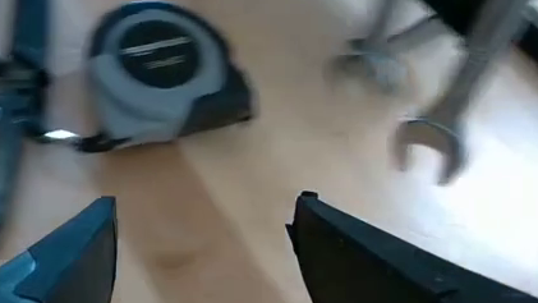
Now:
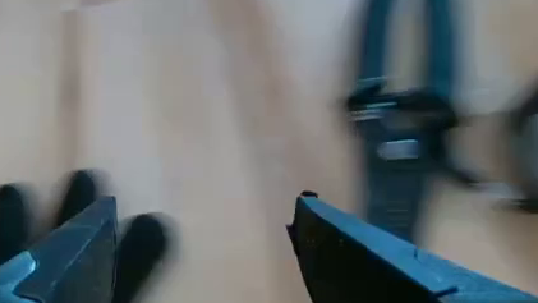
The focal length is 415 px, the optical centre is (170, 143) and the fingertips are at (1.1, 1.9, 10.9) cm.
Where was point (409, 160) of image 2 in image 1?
out of view
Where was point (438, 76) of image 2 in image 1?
[25, 38]
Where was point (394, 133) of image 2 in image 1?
out of view
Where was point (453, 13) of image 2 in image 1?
out of view
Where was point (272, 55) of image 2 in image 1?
out of view
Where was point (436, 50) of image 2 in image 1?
[23, 15]
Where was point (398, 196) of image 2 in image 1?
out of view
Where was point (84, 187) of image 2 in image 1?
out of view
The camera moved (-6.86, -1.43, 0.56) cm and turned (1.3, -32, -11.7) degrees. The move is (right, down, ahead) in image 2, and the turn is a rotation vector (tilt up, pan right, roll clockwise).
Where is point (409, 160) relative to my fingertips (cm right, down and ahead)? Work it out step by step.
Same point in image 1: out of view, so can't triangulate
Depth by eye ≈ 16.8 cm
Right of the camera = (x - centre x) × depth / focal length = (409 - 170) × 16.8 / 415 = 9.7 cm
Down from the camera = (y - centre y) × depth / focal length = (160 - 143) × 16.8 / 415 = 0.7 cm
Offset = (right, down, depth) - fingertips = (9.7, 0.7, 16.8) - (1.1, 1.9, 10.9) = (8.6, -1.2, 5.9) cm
Between the fingers? no
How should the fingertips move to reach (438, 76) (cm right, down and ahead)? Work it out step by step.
Same point in image 1: (25, 38)
Lens distortion: small
With the camera's turn undone = (25, 38) rotated by (-1.3, 32, 11.7) degrees = (285, 47)
Disparity in x = 285 - 438 = -153 px
Pixels from centre = 285 - 170 = 115 px
Depth = (focal length × move right - pixels from centre × move ahead) / disparity = (415 × (-6.86) - 115 × 0.56) / (-153) = (-2846.9 - 64.4) / (-153) = -2911.3 / (-153) = 19.0 cm
Right of the camera = (x - centre x) × depth / focal length = (438 - 170) × 19.0 / 415 = 12.3 cm
Down from the camera = (y - centre y) × depth / focal length = (76 - 143) × 19.0 / 415 = -3.1 cm
Offset = (right, down, depth) - fingertips = (12.3, -3.1, 19.0) - (1.1, 1.9, 10.9) = (11.2, -5.0, 8.1) cm
Between the fingers? no
